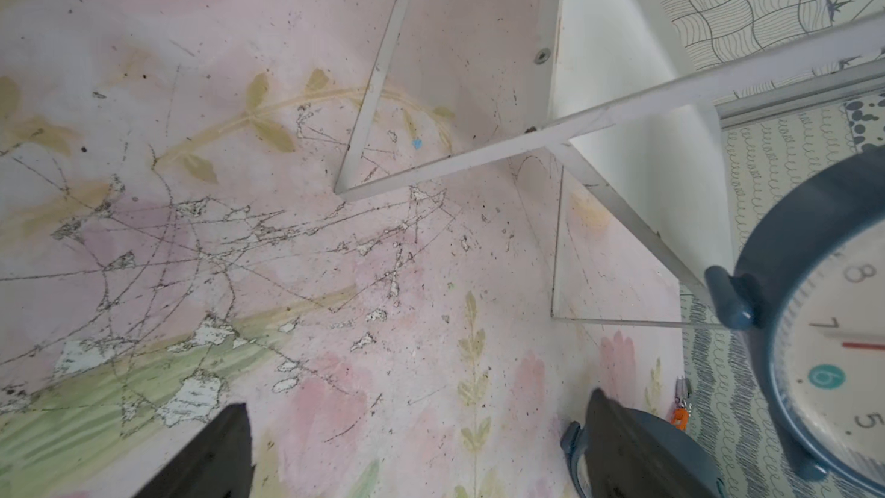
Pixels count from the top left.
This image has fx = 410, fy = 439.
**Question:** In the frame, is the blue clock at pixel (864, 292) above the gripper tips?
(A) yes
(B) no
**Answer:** A

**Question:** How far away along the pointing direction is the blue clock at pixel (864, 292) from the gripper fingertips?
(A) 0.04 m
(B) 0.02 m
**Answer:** A

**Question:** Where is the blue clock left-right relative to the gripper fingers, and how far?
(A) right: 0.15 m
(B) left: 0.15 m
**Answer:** A

